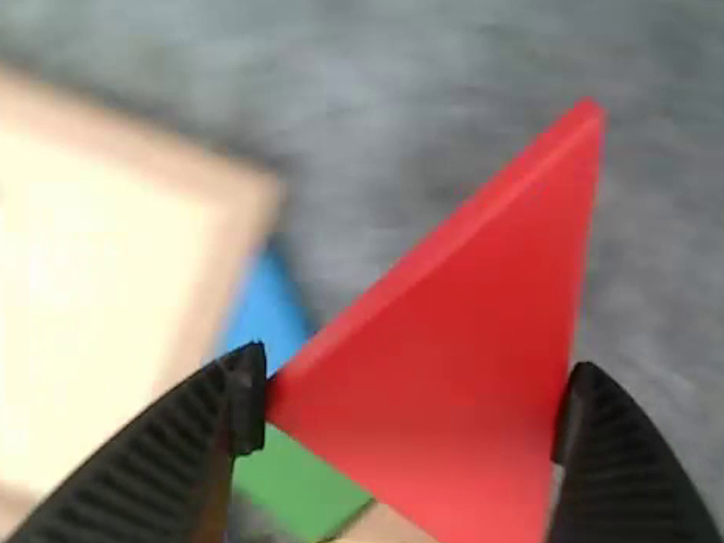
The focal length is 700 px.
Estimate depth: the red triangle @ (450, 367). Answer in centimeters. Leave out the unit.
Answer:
11.5
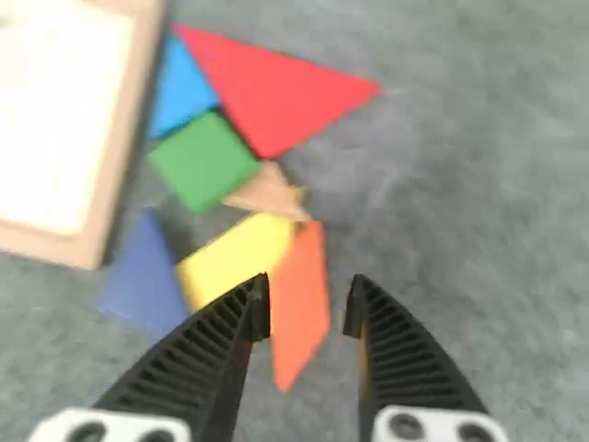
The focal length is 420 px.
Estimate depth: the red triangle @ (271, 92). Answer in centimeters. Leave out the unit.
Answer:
19.0
